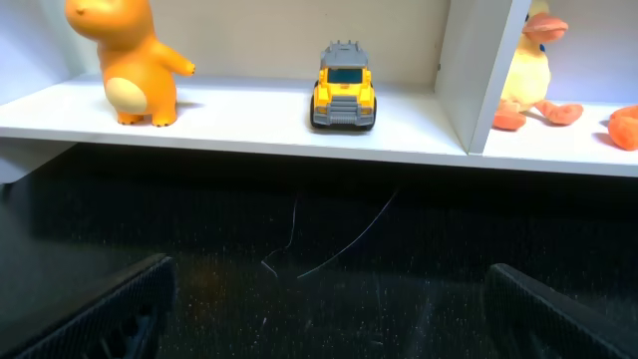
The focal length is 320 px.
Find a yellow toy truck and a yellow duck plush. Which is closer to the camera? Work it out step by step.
Yellow toy truck: at (344, 99), depth ≈ 29.0 cm
Yellow duck plush: at (528, 80), depth ≈ 32.1 cm
Depths: 29.0 < 32.1
Answer: yellow toy truck
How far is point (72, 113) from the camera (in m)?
0.366
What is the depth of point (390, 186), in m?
0.400
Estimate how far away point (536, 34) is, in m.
0.307
